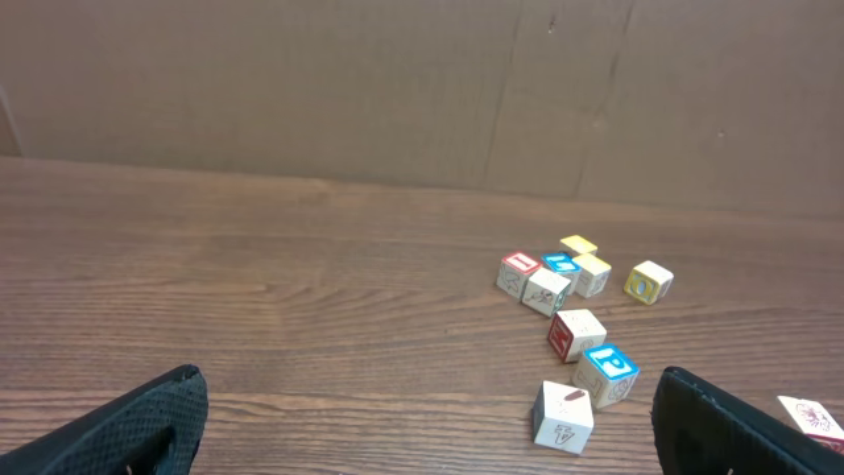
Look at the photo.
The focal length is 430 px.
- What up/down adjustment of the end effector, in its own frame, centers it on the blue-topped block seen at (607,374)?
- 14.3 cm down
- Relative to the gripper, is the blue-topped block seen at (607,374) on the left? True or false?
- False
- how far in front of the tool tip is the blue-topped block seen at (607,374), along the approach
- About 15.5 cm
